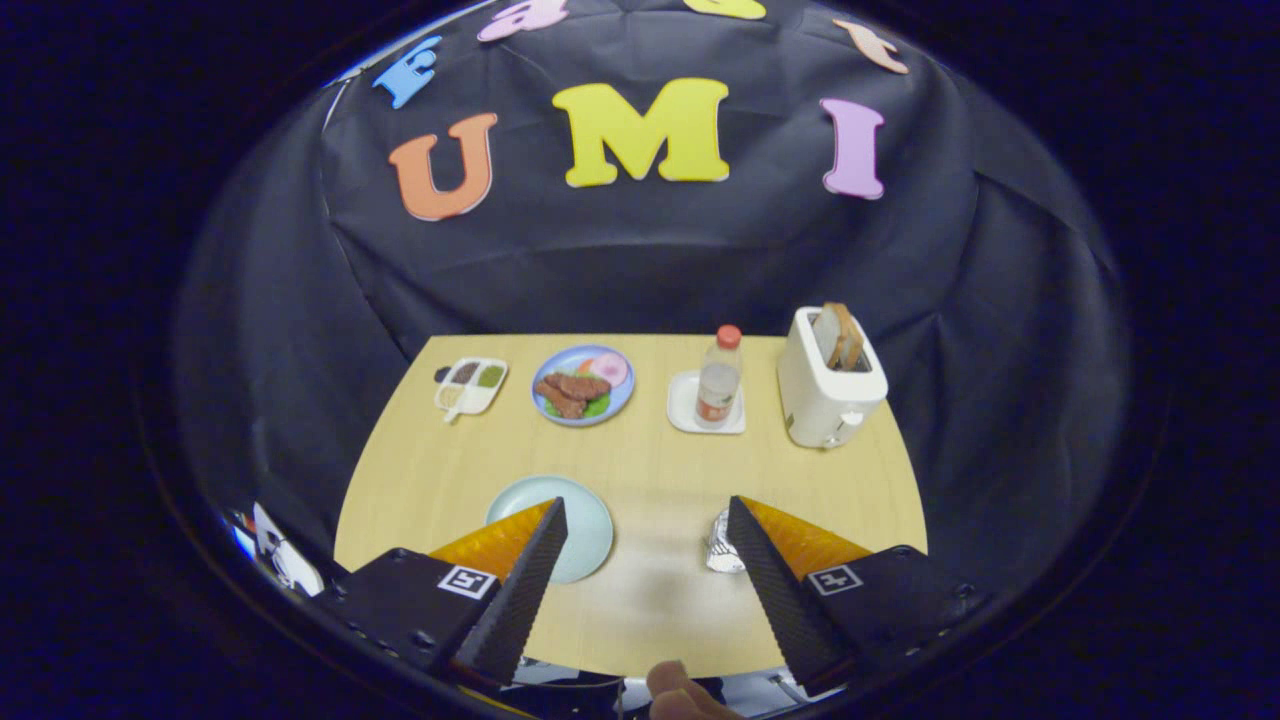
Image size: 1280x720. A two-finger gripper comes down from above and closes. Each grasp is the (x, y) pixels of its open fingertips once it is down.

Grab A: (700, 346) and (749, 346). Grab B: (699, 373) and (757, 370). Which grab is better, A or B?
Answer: A

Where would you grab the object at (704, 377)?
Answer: [[701, 348], [747, 343]]

